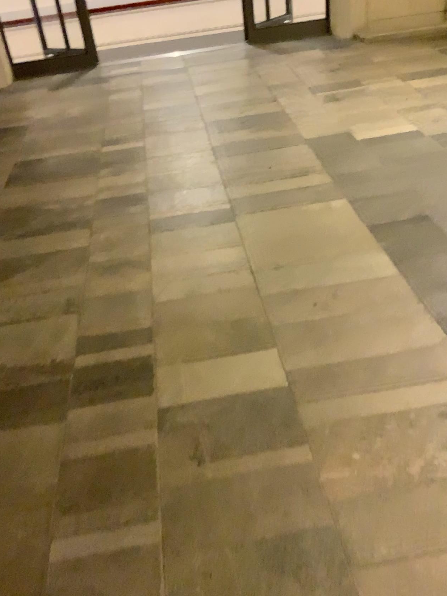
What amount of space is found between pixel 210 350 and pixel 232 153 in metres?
1.88

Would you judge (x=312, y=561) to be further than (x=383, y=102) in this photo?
No

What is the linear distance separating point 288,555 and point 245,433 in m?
0.41

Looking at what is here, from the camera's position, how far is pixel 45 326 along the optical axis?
235 cm

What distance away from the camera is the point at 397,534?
147cm

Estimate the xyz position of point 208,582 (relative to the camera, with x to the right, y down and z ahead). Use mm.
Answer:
(-37, 693, 1412)

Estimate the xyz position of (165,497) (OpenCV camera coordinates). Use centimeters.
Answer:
(-16, 56, 163)

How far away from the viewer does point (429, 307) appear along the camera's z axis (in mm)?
2181

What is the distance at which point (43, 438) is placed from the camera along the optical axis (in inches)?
73.1

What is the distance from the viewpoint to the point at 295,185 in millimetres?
3177

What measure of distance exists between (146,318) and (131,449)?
663 mm

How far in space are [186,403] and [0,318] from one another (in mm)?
1021

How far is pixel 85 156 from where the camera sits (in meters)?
3.89

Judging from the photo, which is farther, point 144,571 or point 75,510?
point 75,510

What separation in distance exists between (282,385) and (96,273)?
3.73ft

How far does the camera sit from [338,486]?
159 centimetres

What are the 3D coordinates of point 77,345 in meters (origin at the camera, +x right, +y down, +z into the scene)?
(-0.57, 0.18, 2.23)

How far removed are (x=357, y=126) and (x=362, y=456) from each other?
2706 millimetres

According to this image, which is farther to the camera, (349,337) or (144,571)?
(349,337)

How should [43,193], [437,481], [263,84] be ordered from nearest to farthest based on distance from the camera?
[437,481] < [43,193] < [263,84]

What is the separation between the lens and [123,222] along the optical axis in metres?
3.02

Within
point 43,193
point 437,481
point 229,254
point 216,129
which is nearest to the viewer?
point 437,481

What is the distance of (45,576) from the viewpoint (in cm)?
147
